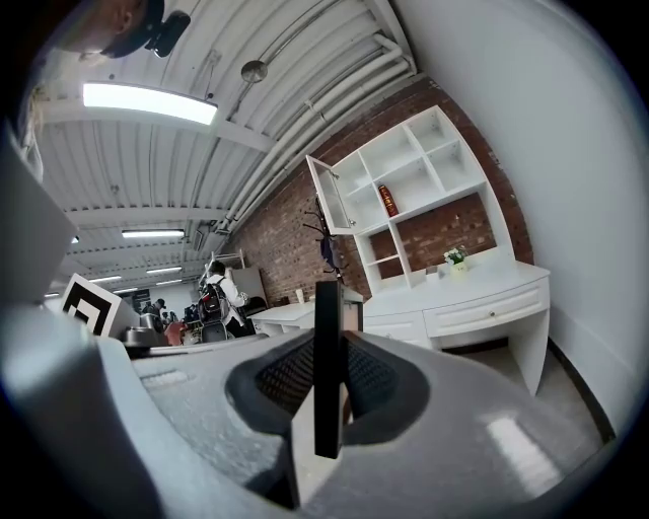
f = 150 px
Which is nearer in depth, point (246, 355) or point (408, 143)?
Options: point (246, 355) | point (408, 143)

point (246, 355)

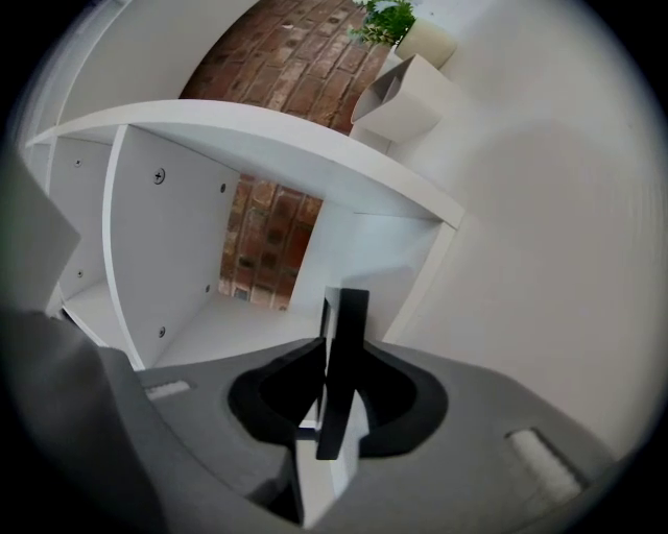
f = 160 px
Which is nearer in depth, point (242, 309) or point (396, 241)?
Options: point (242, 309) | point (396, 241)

point (396, 241)

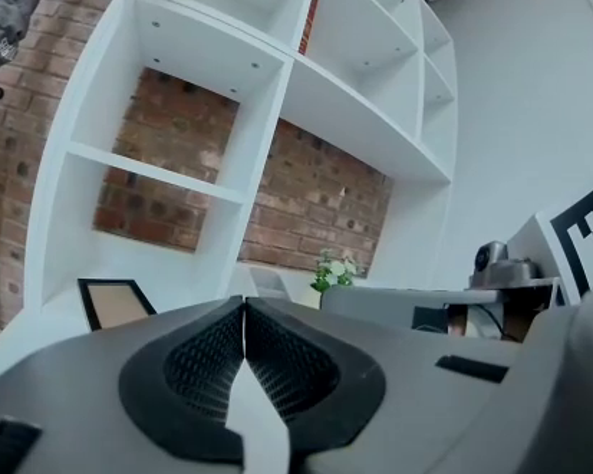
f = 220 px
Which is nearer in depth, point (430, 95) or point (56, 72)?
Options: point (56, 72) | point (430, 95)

point (56, 72)

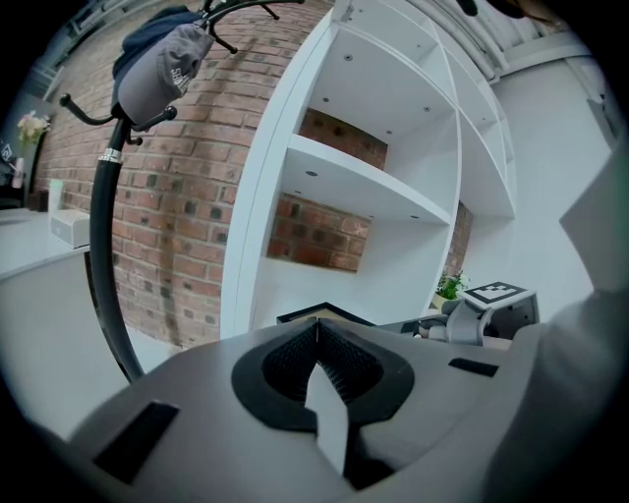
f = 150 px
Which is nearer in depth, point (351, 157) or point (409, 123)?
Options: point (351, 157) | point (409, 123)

point (351, 157)

